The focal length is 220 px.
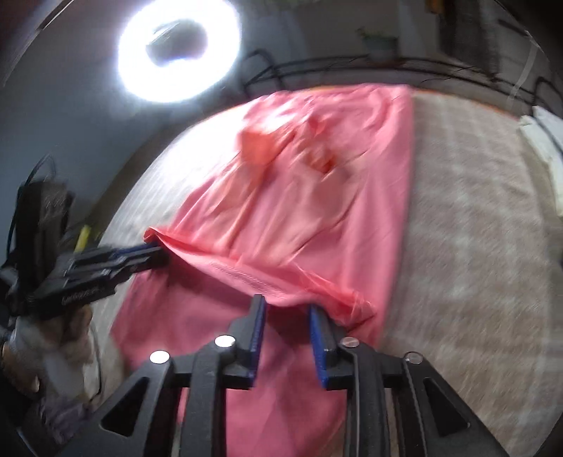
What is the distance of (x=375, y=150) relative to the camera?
169 mm

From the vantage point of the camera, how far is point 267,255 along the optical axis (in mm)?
151

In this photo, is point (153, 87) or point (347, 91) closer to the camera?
point (347, 91)

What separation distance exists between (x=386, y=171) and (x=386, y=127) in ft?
0.25

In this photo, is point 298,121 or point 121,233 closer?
point 298,121

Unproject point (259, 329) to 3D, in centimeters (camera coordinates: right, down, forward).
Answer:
(-0.9, 3.6, 8.4)

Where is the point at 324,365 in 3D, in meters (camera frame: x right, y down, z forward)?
(0.015, 0.044, 0.068)

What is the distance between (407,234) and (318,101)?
0.848 feet

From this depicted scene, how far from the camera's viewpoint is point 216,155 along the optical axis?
28.5 centimetres

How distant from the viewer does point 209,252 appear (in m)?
0.17

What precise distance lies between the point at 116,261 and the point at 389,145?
0.27 m

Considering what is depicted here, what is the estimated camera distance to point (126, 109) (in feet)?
5.05

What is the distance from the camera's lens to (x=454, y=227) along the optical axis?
0.12m

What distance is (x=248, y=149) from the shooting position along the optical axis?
209mm

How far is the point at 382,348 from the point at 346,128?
8.51 inches

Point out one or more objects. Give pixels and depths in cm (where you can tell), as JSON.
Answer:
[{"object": "hem", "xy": [246, 272], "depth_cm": 13.6}, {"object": "bright ring light", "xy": [179, 49]}]

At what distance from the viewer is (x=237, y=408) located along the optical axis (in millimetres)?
102

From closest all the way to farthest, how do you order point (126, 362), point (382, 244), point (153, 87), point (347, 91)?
1. point (382, 244)
2. point (126, 362)
3. point (347, 91)
4. point (153, 87)
